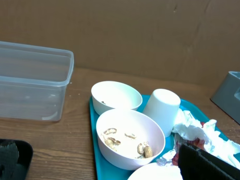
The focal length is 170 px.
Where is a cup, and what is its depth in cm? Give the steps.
Pixel: (162, 110)
Endpoints: (147, 103), (175, 117)
Size in pixels = √((175 - 147)² + (117 - 103)²) = 31 px
Physical size ≈ 6.3 cm
Depth = focal length × physical size / size in pixels = 170 × 6.3 / 31 = 34.5 cm
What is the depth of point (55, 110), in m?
0.333
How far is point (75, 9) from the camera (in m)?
0.522
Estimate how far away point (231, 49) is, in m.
0.606
